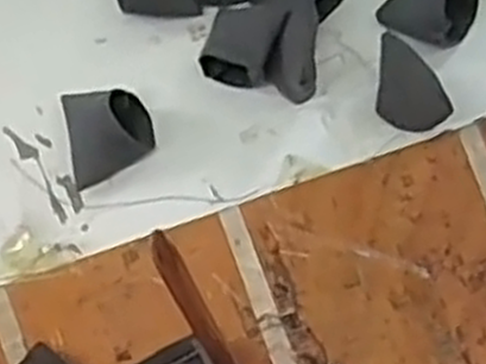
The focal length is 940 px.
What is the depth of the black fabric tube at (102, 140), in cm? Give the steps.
Opposite edges: (66, 94), (83, 192)
Actual size ~ 4.2 cm
Size in the image = sqrt((83 - 66)**2 + (192 - 94)**2) = 99 px
Depth = focal length * actual size / size in the image = 940 * 4.2 / 99 = 39.9 cm
